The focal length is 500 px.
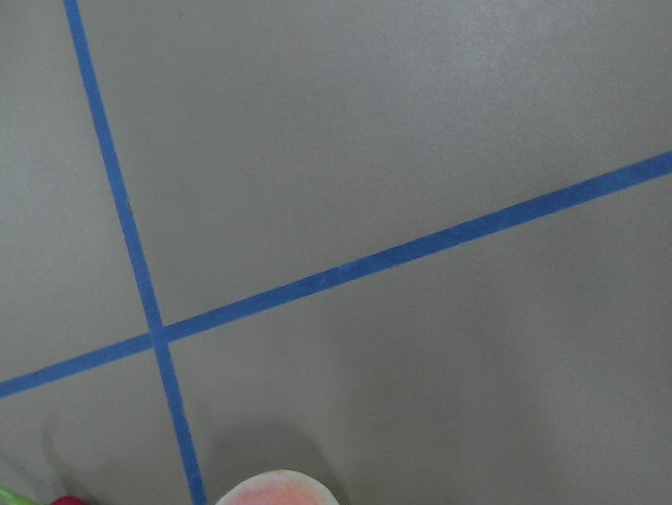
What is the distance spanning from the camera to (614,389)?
238 millimetres

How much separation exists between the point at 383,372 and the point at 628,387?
0.386 feet

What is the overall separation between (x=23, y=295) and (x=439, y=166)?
0.928 feet

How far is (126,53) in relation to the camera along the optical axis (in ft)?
1.06

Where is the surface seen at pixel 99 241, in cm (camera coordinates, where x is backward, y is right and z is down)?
(-32.0, -15.1, -0.7)

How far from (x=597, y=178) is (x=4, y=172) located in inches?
14.61

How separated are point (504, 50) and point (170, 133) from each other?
0.657 ft

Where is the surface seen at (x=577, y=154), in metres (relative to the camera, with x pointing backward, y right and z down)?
(-0.247, 0.120, -0.049)

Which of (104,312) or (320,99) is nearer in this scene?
(320,99)

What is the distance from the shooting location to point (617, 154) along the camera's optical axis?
0.796 ft

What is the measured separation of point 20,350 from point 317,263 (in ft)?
0.70

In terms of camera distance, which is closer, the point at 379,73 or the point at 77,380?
the point at 379,73

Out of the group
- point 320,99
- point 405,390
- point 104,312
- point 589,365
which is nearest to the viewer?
point 589,365

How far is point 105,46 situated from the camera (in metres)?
0.33

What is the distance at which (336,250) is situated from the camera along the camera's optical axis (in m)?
0.28

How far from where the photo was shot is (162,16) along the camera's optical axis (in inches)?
12.49

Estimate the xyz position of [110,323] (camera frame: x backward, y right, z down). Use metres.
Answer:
(-0.314, -0.141, 0.044)

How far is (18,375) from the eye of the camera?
33.1 cm

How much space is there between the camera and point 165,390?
0.991 feet

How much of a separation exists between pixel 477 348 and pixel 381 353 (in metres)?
0.05

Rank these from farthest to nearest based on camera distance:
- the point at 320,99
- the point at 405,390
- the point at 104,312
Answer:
the point at 104,312 → the point at 320,99 → the point at 405,390

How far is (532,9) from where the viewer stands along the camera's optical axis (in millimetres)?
257

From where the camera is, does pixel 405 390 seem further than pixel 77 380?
No
